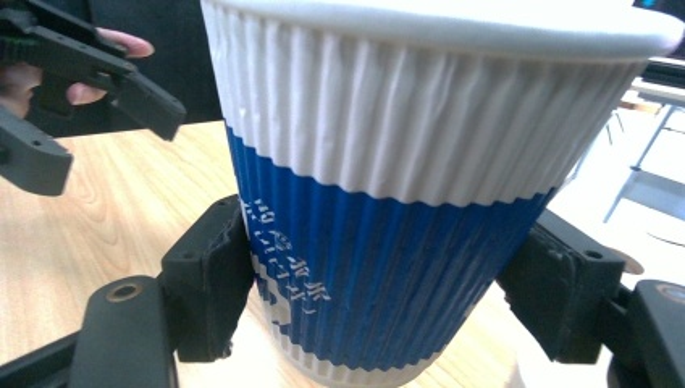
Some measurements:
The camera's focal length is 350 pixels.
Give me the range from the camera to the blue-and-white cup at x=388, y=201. 52 mm
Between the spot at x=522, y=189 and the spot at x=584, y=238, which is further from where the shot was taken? the spot at x=584, y=238
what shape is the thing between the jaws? it's a round, tapered shape that's wider at the top.
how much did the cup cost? can't tell from the photo
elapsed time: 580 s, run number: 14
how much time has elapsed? 580 s have elapsed.
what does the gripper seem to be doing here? gripping a paper cup
